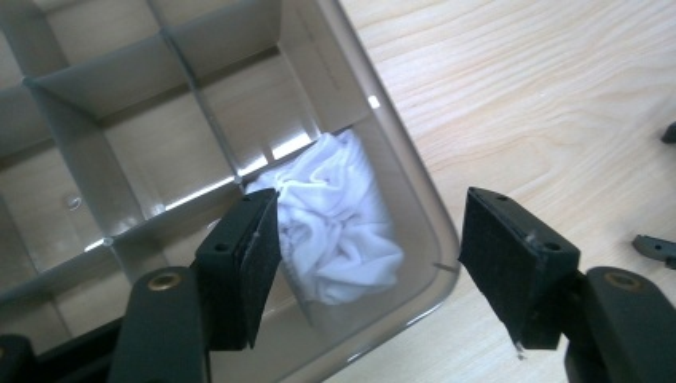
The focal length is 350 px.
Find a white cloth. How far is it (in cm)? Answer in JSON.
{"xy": [341, 251], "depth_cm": 15.8}
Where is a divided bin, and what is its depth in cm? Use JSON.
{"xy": [168, 94], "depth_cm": 20.1}
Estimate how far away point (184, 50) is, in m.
0.176
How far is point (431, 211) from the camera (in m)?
0.134
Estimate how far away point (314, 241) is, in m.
0.157
